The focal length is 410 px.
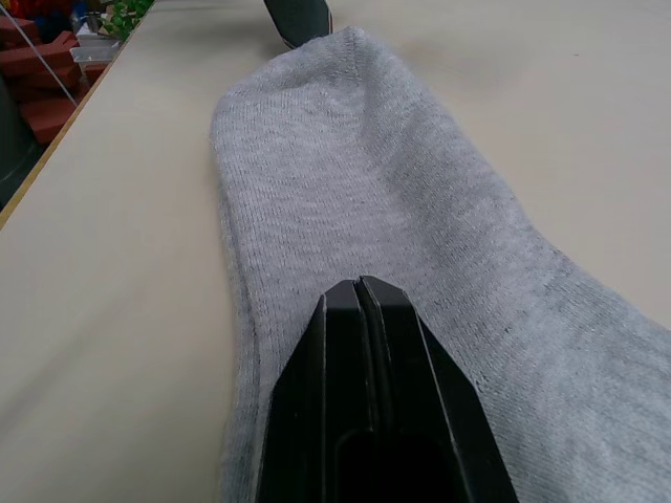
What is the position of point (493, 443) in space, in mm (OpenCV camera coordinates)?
(22, 28, 58)

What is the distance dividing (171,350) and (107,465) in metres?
0.025

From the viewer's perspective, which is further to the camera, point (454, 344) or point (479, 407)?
point (454, 344)

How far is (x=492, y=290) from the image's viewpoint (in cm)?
9.2

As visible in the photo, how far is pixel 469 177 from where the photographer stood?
114 millimetres

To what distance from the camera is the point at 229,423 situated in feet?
0.271

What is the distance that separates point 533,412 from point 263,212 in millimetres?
80

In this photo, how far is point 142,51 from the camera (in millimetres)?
219

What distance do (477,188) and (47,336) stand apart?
11.5 centimetres

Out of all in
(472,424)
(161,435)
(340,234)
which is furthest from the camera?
(340,234)

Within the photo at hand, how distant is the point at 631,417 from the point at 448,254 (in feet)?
0.161

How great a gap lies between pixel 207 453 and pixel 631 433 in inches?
3.10

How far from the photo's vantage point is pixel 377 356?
66mm

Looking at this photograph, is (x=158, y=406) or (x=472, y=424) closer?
(x=472, y=424)

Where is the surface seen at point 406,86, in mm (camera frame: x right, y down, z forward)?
(25, -58, 144)

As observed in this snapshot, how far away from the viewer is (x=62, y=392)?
8.9cm

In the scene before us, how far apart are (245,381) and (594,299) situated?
0.261ft

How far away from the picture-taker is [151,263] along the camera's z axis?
0.111m

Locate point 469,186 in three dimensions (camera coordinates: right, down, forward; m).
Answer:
(0.036, -0.017, 0.112)

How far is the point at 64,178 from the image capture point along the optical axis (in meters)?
0.143

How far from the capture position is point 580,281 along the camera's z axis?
0.096m

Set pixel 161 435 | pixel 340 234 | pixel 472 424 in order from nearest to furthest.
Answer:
1. pixel 472 424
2. pixel 161 435
3. pixel 340 234

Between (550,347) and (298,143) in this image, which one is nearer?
(550,347)
